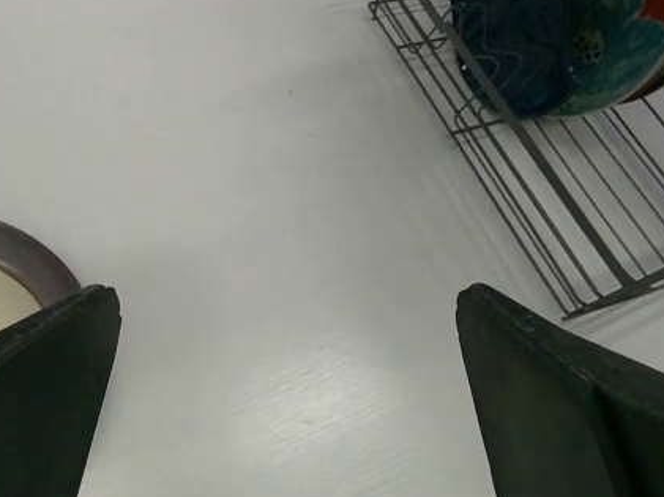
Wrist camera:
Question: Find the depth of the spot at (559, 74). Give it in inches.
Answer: 21.8

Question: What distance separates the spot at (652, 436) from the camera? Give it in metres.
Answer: 0.069

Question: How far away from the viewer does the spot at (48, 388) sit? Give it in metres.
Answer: 0.110

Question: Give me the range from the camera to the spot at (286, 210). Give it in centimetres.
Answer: 50.4

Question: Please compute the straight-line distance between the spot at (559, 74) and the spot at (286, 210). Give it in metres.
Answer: 0.277

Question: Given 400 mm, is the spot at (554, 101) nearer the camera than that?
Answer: nope

